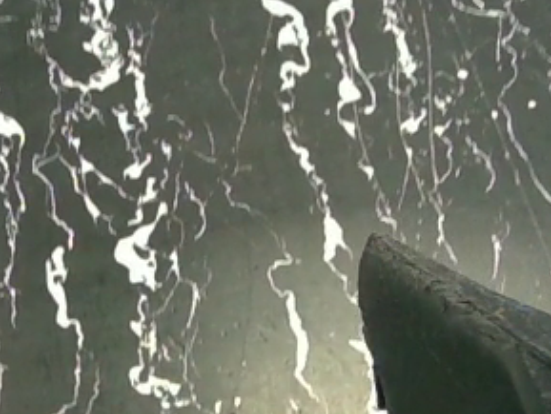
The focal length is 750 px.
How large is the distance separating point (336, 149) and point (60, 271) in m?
0.201

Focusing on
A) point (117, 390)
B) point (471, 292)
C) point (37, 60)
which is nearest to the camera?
point (471, 292)

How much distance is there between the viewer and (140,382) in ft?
1.477

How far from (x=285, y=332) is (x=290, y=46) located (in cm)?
20.8

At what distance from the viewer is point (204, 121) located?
521 mm

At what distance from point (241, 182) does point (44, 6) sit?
212 millimetres

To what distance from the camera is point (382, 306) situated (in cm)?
13.9

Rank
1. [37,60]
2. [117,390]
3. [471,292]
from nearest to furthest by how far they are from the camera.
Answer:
[471,292], [117,390], [37,60]

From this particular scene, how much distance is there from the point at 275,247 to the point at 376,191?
77mm

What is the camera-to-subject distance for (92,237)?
1.586ft

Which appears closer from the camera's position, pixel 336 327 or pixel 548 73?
pixel 336 327

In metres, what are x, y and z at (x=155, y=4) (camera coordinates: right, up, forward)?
(-0.091, 0.154, 0.558)

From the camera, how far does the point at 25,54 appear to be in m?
0.535

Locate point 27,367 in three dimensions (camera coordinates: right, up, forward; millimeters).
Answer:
(-152, -99, 449)

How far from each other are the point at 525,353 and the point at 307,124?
0.438 metres

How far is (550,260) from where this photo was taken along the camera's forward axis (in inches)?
19.54

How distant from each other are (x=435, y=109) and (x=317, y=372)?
0.652ft

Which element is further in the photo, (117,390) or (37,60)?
(37,60)

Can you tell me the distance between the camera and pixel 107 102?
1.715ft

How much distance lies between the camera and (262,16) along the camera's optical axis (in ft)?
1.829

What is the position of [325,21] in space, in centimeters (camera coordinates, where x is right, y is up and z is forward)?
(3.6, 13.7, 55.8)

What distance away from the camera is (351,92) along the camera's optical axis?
1.758ft
